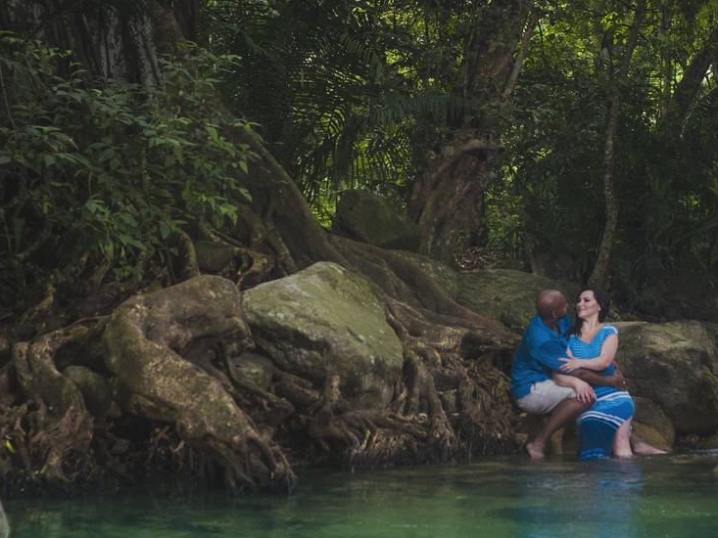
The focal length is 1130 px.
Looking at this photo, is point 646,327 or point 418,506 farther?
point 646,327

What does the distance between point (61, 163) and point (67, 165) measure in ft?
2.46

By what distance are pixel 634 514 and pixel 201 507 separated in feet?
8.21

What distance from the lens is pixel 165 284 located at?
9.16 metres

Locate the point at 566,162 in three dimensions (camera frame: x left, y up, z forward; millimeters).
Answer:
(-2846, 1457, 15493)

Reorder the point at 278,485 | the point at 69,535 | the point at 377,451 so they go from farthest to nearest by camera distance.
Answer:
1. the point at 377,451
2. the point at 278,485
3. the point at 69,535

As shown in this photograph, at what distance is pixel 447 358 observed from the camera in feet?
31.9

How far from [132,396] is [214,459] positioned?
2.16 ft

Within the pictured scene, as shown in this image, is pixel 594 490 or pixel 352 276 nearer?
pixel 594 490

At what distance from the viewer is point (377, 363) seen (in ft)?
28.3

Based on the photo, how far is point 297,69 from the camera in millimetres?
12956

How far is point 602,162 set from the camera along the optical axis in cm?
1569

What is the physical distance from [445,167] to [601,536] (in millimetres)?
8798

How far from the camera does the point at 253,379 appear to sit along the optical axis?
8.18 meters

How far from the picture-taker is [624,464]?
886 centimetres

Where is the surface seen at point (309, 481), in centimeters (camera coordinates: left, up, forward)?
(35, -147, 782)

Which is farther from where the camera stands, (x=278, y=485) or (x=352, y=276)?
(x=352, y=276)

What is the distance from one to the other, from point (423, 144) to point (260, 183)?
4063 mm

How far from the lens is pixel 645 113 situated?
646 inches

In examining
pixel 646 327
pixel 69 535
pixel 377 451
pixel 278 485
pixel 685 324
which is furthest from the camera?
pixel 685 324

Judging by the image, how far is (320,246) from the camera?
10.6 m

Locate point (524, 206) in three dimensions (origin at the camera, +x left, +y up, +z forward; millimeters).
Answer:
(-2586, 972, 17659)

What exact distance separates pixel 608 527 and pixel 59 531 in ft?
9.43
